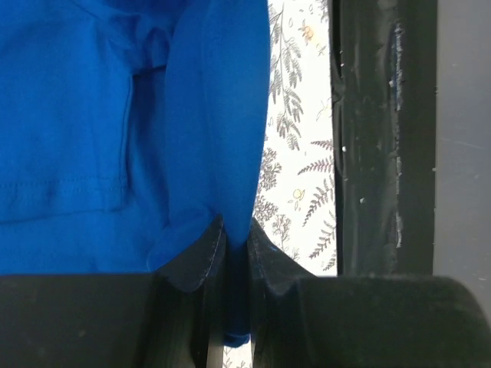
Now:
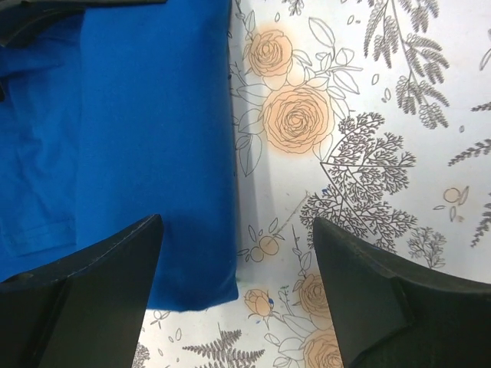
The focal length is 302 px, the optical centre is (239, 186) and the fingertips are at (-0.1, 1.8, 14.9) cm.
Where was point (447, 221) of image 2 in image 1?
[293, 210]
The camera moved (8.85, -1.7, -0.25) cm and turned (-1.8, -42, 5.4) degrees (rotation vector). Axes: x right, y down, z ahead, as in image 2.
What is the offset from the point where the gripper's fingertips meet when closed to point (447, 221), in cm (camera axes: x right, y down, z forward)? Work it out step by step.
In image 1: (293, 210)
Lens distortion: small
Corrected for the turn = (293, 210) rotated by (1.8, 42, -5.4) degrees = (630, 188)
Shift in x = 630 − 447 = 183 px
Pixels from centre = 630 − 239 = 391 px
Depth = (focal length × move right − pixels from centre × move ahead) ÷ shift = (302 × 8.85 − 391 × (-0.25)) ÷ 183 = (2672.7 − (-97.75)) ÷ 183 = 2770.45 ÷ 183 = 15.1 cm
Right of the camera ≈ 10.6 cm
Down from the camera ≈ 1.7 cm
From the fingertips = (right, down, depth) − fingertips = (10.6, 1.7, 15.1) − (-0.1, 1.8, 14.9) = (10.7, -0.1, 0.2) cm
Is that point where the fingertips would close? no
